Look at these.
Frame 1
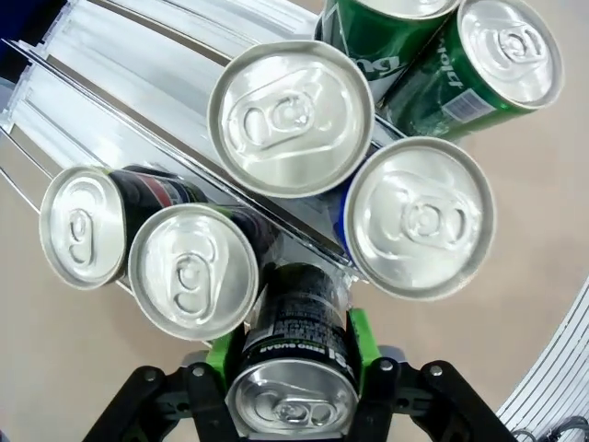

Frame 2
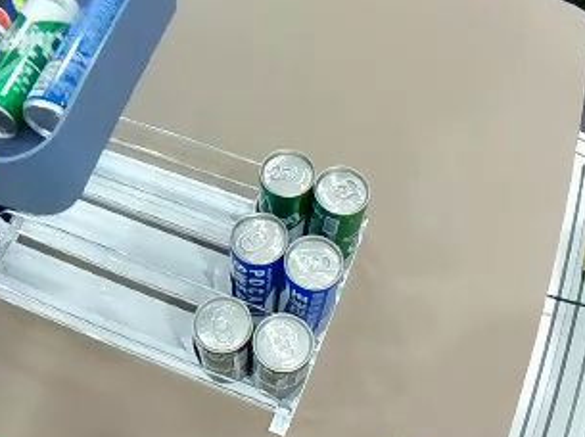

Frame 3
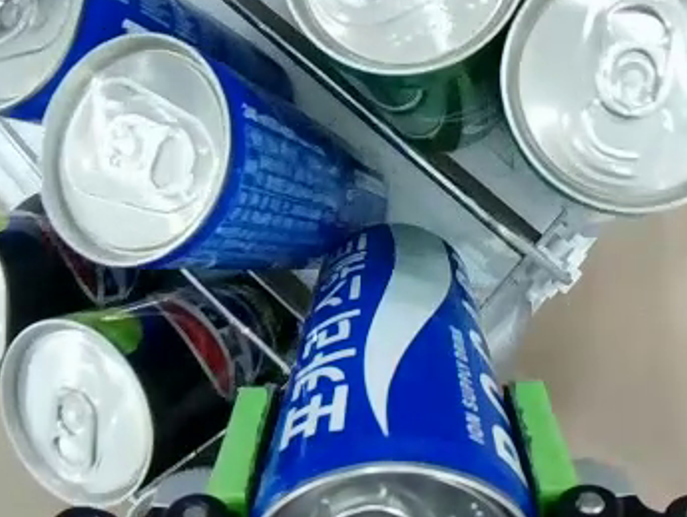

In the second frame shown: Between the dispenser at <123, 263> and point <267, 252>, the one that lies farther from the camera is the dispenser at <123, 263>.
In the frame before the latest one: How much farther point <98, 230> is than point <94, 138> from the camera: 25 cm.
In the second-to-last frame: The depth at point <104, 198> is 77 cm.
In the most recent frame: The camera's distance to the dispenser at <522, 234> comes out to 27 cm.
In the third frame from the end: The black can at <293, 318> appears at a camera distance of 13 cm.
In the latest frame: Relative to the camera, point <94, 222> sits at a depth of 14 cm.
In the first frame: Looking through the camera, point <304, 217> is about 24 cm away.
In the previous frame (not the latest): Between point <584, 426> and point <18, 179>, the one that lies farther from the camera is point <584, 426>.
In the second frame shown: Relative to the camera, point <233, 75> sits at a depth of 86 cm.
